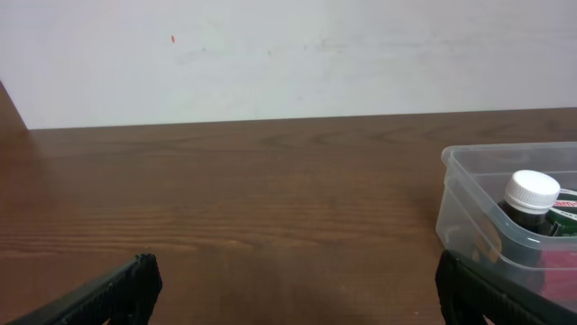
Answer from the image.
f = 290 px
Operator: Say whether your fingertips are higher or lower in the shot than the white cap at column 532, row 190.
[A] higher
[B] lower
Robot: [B] lower
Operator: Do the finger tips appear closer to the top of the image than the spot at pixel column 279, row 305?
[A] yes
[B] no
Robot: [A] yes
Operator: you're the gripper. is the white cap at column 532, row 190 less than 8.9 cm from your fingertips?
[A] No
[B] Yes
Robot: [A] No
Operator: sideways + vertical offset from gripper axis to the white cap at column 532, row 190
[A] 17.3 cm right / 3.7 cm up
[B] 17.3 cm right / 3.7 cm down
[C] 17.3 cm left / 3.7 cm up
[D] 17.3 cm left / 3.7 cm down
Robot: [B] 17.3 cm right / 3.7 cm down
